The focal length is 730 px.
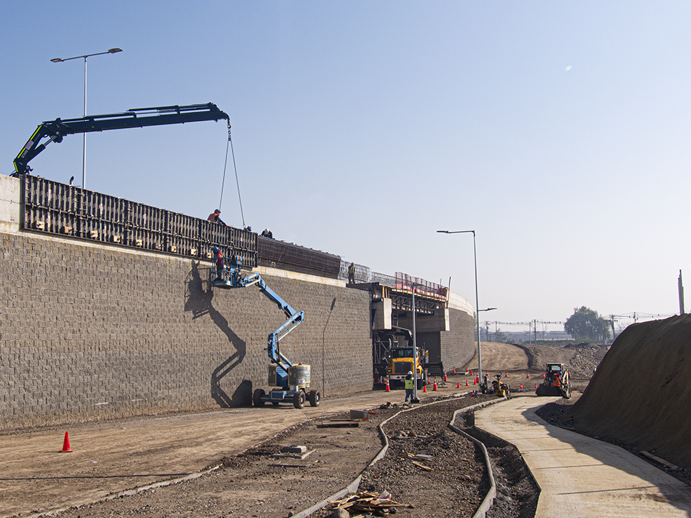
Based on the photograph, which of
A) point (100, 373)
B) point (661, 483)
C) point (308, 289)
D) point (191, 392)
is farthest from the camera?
point (308, 289)

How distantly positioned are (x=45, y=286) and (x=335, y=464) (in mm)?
14136

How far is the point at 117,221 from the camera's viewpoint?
3048 cm

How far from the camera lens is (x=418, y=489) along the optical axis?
587 inches

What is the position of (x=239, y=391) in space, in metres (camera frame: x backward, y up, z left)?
(-39.12, -7.15, 5.78)

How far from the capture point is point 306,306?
47.9 meters

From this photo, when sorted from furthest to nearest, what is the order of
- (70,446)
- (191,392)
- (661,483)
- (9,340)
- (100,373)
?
(191,392), (100,373), (9,340), (70,446), (661,483)

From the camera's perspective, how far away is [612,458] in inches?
755

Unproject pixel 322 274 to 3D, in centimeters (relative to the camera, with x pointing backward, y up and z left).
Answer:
(-5264, -114, 175)

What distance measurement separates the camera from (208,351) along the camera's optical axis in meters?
36.3

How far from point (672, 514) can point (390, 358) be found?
1679 inches

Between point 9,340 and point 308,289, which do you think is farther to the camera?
point 308,289

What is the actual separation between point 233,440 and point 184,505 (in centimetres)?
1025

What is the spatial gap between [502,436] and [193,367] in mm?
16640

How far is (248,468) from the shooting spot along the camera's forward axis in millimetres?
16866

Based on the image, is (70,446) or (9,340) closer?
(70,446)

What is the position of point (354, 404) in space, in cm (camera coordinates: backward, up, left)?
(-4116, -809, -39)

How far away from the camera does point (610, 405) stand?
29.2 meters

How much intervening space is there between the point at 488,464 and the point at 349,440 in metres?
5.92

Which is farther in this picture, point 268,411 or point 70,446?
point 268,411

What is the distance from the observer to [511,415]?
106 feet

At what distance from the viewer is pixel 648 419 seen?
79.1ft

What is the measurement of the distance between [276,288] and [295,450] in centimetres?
2448
